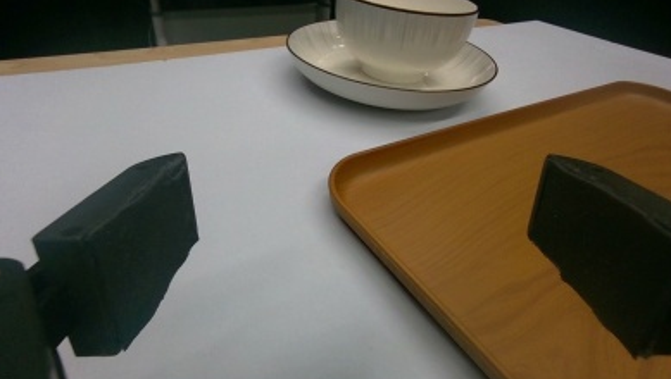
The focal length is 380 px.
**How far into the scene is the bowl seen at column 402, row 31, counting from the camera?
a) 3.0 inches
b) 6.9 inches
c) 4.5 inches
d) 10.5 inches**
d

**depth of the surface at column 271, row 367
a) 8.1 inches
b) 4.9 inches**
b

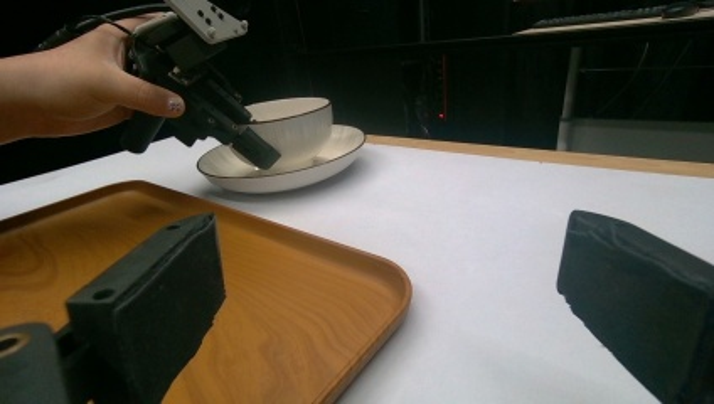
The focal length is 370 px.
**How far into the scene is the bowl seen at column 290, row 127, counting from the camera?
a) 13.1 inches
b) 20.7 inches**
a

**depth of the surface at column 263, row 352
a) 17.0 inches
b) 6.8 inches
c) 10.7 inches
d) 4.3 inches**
b

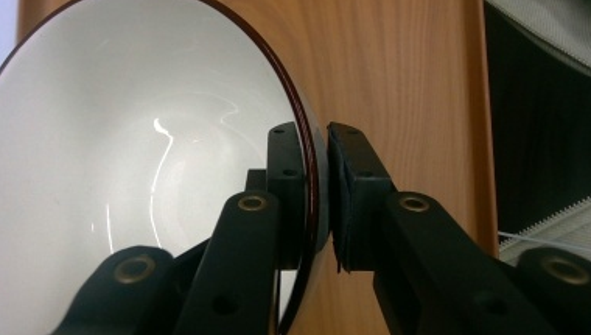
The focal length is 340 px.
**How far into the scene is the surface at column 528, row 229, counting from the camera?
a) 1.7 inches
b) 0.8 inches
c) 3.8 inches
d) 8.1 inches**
d

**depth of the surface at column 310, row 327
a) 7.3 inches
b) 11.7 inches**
a

